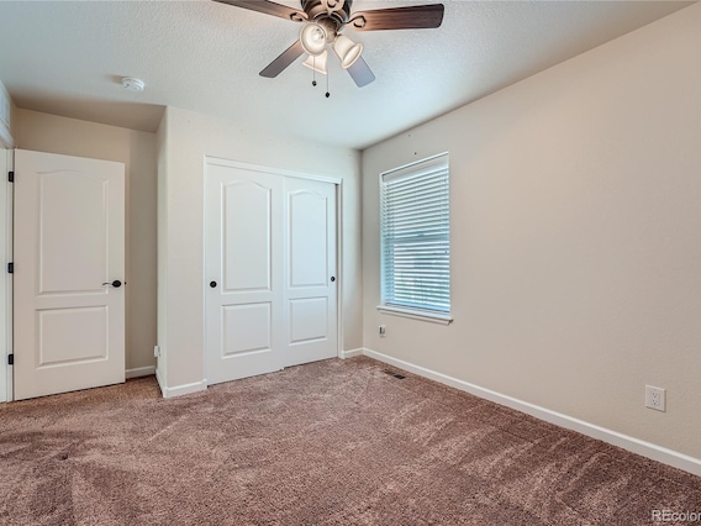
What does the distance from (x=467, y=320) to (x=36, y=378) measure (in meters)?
3.68

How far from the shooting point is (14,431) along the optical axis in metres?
2.17

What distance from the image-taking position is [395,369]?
3598mm

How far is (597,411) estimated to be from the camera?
2.23 meters

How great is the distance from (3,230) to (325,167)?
9.57 feet

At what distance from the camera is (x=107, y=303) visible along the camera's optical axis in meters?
3.04

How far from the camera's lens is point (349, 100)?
9.18 feet

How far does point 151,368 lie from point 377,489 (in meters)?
2.72

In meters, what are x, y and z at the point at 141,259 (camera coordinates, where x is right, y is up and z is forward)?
(-2.11, 0.03, 3.34)

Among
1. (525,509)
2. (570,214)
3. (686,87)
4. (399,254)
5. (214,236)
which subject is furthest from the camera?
(399,254)

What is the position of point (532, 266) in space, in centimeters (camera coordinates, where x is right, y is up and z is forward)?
(133, -2, 256)

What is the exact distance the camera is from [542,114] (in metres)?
2.48

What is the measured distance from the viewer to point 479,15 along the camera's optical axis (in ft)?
6.16

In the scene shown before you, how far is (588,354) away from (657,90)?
1601 mm

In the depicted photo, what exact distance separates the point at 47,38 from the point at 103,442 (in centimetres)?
247

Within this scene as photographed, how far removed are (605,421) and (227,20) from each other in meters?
3.27

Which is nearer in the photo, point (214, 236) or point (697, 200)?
point (697, 200)

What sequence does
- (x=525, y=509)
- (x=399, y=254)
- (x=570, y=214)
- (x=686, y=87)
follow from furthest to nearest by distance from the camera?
(x=399, y=254), (x=570, y=214), (x=686, y=87), (x=525, y=509)

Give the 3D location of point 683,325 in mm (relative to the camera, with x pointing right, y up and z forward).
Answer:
(1791, -337, 1921)

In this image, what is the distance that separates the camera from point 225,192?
3182mm

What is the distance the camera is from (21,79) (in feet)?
7.72

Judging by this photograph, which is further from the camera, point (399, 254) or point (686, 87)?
point (399, 254)
